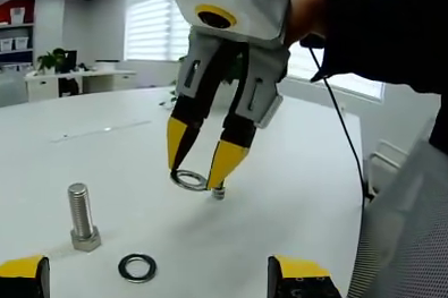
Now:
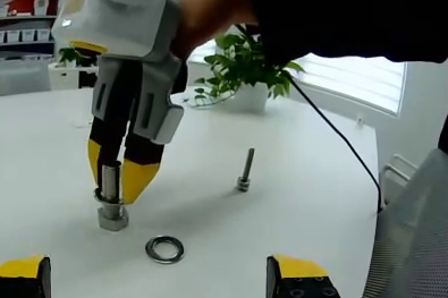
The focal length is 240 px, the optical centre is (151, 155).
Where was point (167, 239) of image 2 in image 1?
[139, 257]
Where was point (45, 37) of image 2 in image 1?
[24, 46]
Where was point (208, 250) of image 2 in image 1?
[184, 264]
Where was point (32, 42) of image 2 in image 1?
[10, 51]
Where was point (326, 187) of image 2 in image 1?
[309, 184]
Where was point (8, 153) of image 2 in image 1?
out of view
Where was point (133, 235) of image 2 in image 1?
[108, 252]
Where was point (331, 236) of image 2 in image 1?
[315, 237]
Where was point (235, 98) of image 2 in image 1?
hidden
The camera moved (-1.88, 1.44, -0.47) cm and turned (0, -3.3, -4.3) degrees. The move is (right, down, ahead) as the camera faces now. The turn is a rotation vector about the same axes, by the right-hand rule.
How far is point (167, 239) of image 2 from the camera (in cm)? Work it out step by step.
Same point in image 1: (139, 257)
Lens distortion: too large to triangulate
Depth ≈ 22.2 cm
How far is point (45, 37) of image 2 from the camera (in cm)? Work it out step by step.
Same point in image 1: (24, 46)
Lens distortion: too large to triangulate
Depth ≈ 446.1 cm
